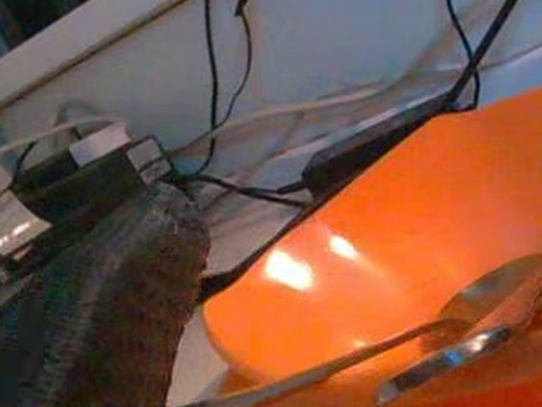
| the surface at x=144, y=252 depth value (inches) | 3.4 |
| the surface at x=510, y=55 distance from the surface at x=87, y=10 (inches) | 14.7 |
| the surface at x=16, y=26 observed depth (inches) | 27.5 |
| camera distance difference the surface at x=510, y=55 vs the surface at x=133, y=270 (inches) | 15.7 |
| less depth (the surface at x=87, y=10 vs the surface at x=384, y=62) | surface at x=384, y=62 |
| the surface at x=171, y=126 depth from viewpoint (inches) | 24.9 |
